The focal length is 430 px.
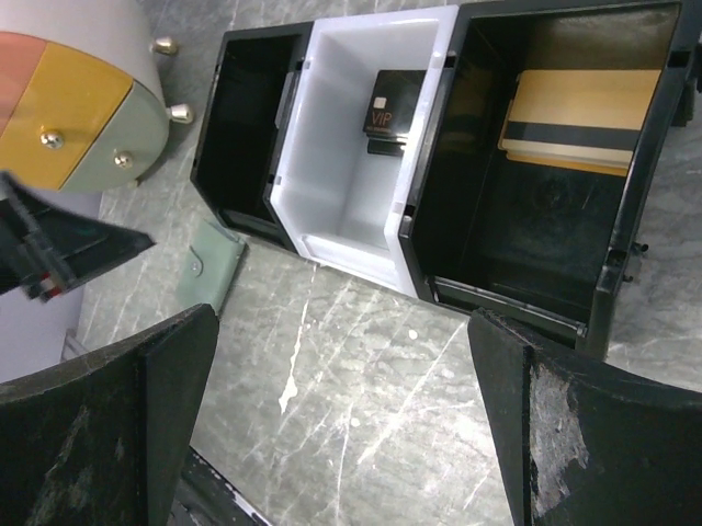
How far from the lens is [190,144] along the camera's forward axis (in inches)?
21.95

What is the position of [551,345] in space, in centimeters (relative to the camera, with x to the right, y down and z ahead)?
(4.6, 2.0, 10.2)

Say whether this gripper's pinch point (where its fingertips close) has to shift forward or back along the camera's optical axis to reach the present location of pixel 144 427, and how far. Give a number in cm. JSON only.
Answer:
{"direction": "back", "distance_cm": 5.0}

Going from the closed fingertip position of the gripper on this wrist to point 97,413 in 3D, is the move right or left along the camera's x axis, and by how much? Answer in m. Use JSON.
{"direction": "left", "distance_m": 0.047}

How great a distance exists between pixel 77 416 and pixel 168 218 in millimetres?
546

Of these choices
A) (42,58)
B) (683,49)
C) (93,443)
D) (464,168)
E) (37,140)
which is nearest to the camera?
(93,443)

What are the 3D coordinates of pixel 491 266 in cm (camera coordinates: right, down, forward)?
(9.3, 0.5, 30.3)

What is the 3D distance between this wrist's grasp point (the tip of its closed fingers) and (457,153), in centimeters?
16.3

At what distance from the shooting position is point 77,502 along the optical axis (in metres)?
0.076

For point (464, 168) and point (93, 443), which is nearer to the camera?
point (93, 443)

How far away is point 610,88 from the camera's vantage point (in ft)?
0.838

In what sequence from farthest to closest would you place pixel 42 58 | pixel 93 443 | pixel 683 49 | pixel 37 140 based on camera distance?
pixel 37 140
pixel 42 58
pixel 683 49
pixel 93 443

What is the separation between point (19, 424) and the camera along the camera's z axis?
6.4cm

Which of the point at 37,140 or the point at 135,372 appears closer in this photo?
the point at 135,372

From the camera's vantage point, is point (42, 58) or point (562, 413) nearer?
point (562, 413)

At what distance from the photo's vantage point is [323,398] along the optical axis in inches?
15.24

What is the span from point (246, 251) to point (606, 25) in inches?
14.66

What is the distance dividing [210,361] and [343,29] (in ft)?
0.852

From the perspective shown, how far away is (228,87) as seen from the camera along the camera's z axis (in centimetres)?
40.1

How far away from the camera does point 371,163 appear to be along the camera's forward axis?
1.221 feet

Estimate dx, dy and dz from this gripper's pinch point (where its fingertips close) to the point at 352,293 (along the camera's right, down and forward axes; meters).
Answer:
(-0.003, 0.012, 0.228)

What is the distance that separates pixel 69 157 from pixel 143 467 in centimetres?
54.5

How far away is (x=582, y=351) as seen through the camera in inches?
8.95

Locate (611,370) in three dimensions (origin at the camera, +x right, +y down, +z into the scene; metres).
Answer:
(0.050, 0.022, 0.085)

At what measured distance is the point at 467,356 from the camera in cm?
31.0

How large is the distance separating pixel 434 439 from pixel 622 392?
10.85 inches

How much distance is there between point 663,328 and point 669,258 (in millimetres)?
40
